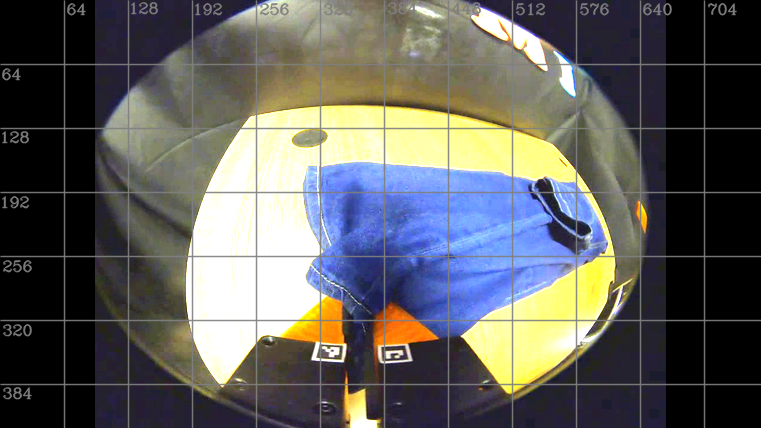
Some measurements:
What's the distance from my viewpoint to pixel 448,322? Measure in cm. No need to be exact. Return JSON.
{"estimate_cm": 12}
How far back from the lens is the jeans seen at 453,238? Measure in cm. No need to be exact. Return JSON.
{"estimate_cm": 16}
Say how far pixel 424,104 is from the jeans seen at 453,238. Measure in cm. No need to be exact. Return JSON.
{"estimate_cm": 34}
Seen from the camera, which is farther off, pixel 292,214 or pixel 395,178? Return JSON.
{"estimate": "pixel 395,178"}
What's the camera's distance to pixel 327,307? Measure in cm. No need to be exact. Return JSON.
{"estimate_cm": 10}
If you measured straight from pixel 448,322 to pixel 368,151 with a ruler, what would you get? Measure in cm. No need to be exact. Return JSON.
{"estimate_cm": 23}
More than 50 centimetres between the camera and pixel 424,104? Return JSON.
{"estimate": false}
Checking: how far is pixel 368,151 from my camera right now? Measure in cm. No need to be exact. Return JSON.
{"estimate_cm": 24}
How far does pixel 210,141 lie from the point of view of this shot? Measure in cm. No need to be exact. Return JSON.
{"estimate_cm": 23}
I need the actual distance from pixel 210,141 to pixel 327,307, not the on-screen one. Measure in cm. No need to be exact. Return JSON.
{"estimate_cm": 40}
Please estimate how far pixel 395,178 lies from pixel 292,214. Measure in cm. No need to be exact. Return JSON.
{"estimate_cm": 12}
